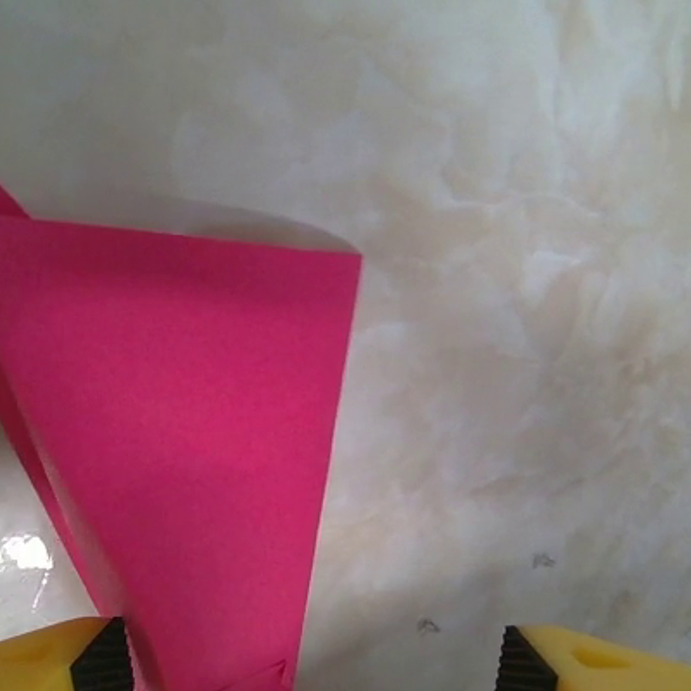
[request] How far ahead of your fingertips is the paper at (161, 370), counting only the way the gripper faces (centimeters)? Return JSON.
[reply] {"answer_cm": 3.2}
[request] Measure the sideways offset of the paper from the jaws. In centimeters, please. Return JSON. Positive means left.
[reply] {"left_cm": 2.5}
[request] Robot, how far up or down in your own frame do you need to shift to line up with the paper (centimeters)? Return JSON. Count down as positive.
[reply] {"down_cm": -2.9}
